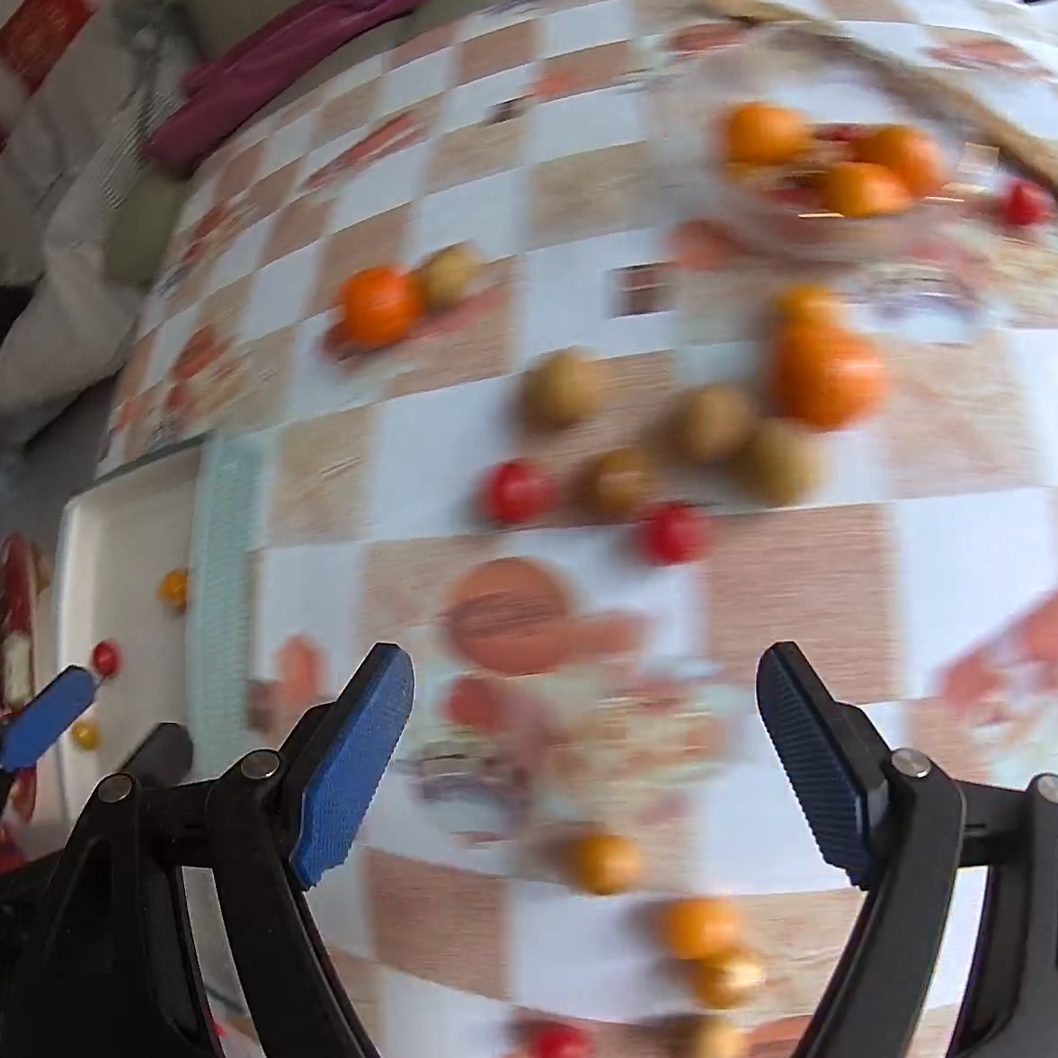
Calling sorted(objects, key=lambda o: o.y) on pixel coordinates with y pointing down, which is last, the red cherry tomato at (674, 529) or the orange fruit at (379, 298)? The red cherry tomato.
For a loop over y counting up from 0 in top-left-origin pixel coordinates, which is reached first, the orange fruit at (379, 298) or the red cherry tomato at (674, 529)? The orange fruit.
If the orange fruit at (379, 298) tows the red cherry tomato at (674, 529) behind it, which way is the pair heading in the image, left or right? Left.
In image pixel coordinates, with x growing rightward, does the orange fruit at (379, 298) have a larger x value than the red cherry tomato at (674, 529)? No.
